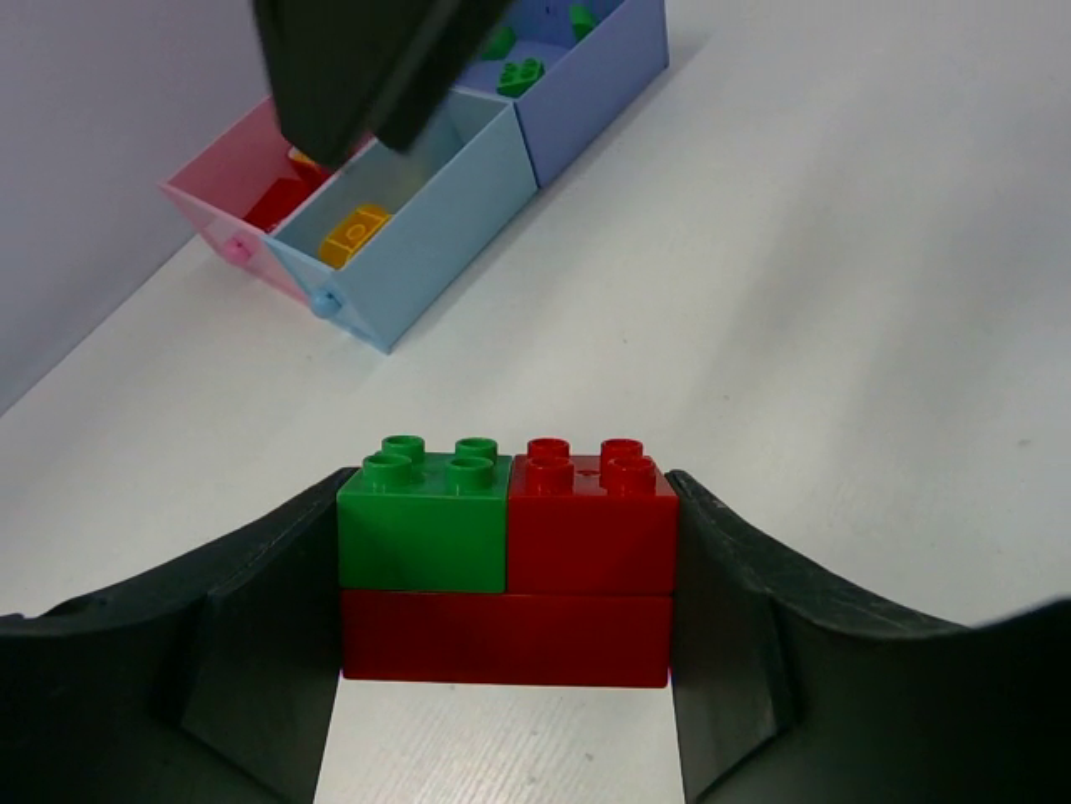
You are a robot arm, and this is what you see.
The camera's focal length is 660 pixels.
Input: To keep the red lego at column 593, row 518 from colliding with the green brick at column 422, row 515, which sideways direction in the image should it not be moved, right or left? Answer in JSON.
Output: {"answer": "left"}
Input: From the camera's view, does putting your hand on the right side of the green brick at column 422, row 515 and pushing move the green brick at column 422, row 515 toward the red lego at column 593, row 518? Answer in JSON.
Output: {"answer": "no"}
